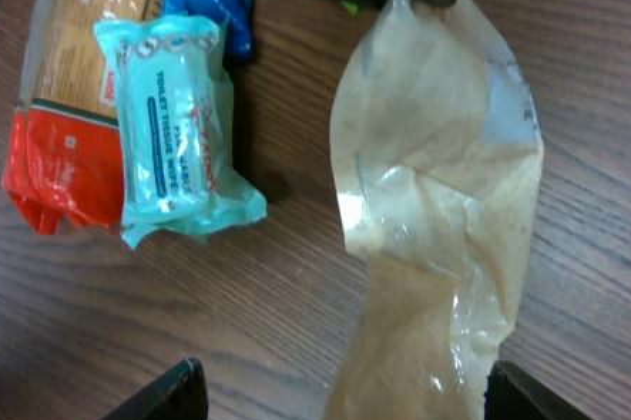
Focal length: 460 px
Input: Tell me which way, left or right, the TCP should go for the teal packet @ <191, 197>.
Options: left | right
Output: left
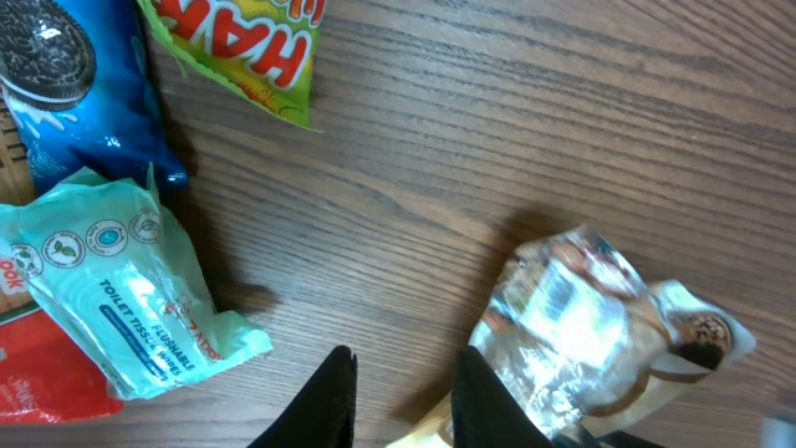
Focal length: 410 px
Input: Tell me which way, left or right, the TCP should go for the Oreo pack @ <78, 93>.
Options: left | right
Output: left
